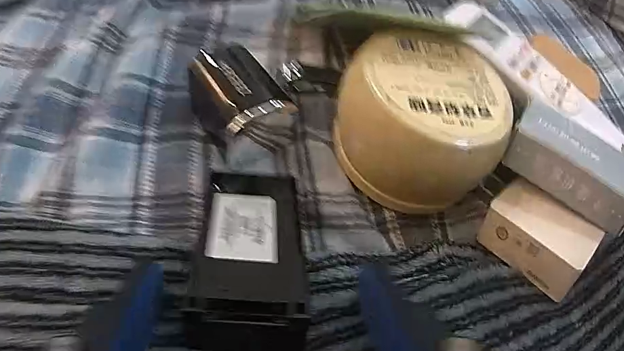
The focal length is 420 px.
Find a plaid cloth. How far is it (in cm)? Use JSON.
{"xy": [22, 74], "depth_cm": 19.7}
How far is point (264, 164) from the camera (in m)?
0.173
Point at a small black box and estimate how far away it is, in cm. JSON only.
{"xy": [244, 304], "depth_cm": 10.1}
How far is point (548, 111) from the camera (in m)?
0.151
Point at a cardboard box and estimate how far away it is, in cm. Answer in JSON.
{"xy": [572, 163], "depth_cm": 12.8}
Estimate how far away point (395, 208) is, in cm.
16.0
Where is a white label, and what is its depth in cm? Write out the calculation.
Position in the image: (244, 221)
Opposite edges: (210, 225), (275, 230)
Span in pixels = √((275 − 210)² + (230 − 225)²) = 65 px
True span ≈ 2.0 cm
Distance = focal length × true span ÷ span in pixels = 420 × 2.0 ÷ 65 = 12.9 cm
